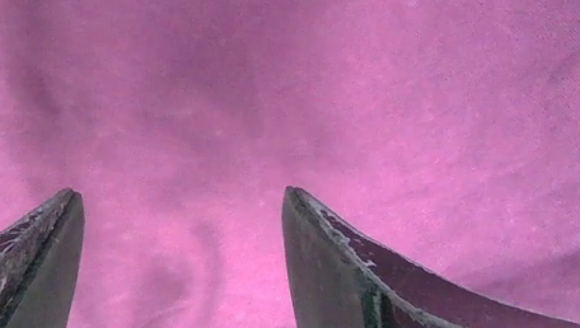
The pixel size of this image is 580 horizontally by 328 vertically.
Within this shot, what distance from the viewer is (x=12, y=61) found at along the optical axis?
0.508 feet

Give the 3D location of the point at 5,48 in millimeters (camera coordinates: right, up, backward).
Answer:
(-86, 35, -153)

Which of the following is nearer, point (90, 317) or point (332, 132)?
point (332, 132)

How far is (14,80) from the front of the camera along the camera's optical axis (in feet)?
0.52

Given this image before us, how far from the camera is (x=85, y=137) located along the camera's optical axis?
16.6cm

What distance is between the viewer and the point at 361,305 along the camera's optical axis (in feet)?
0.29

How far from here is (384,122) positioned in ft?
0.55

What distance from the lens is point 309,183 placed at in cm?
17.6

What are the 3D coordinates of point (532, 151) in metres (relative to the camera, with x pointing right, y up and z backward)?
(0.070, 0.004, -0.175)

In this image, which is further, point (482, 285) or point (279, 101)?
point (482, 285)

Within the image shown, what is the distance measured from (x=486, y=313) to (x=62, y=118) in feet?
0.44

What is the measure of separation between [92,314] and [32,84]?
0.09 m

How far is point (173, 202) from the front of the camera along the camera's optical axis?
177mm

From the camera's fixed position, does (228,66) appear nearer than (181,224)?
Yes

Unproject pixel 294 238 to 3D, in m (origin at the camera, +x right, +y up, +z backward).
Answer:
(0.000, -0.018, -0.141)

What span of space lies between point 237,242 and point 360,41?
2.97 inches

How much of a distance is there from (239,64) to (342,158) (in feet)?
0.14

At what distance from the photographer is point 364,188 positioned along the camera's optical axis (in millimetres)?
178

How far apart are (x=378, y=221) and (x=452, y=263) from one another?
0.03 meters

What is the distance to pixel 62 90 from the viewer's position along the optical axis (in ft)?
0.52

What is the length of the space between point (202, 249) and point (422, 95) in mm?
85
